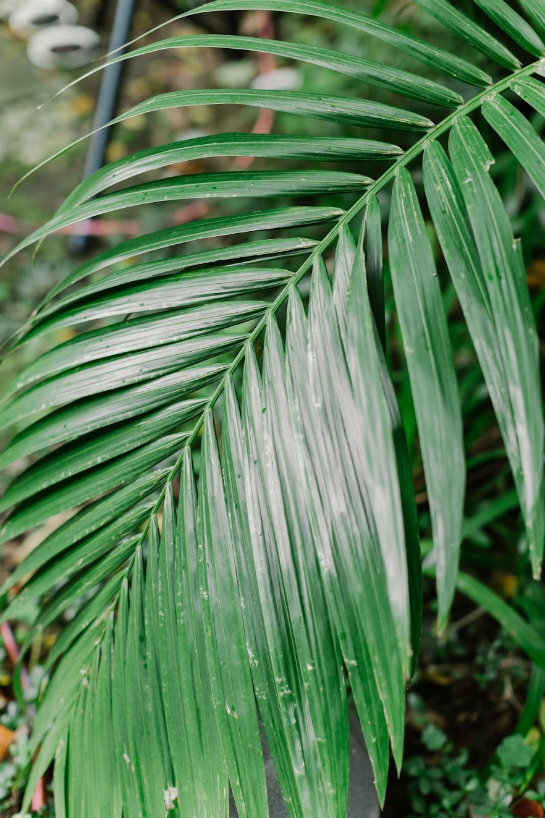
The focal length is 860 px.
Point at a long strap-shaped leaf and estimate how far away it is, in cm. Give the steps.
Pixel: (430, 379)
Edge pixels: (405, 172), (443, 624)
Size in the image = √((443 − 405)² + (624 − 172)²) = 454 px
True size ≈ 36.0 cm
Distance = focal length × true size / size in the image = 860 × 36.0 / 454 = 68.2 cm
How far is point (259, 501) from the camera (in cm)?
75.0
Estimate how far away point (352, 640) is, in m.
0.713
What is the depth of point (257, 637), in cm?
74.8
